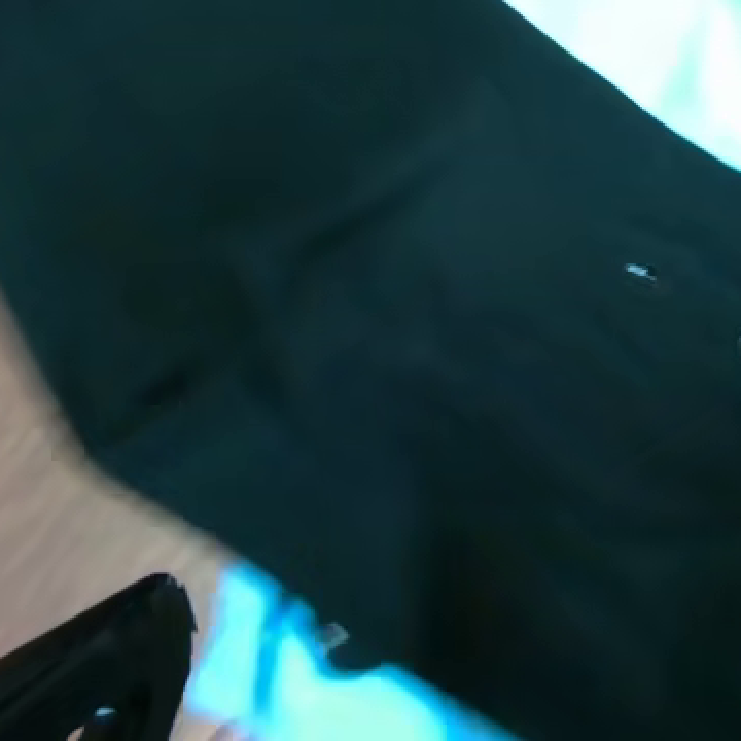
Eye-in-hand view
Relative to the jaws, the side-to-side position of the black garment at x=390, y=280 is 29 mm left.
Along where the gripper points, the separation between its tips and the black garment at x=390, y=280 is 146 mm.
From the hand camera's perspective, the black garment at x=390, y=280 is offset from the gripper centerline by 4 mm up.
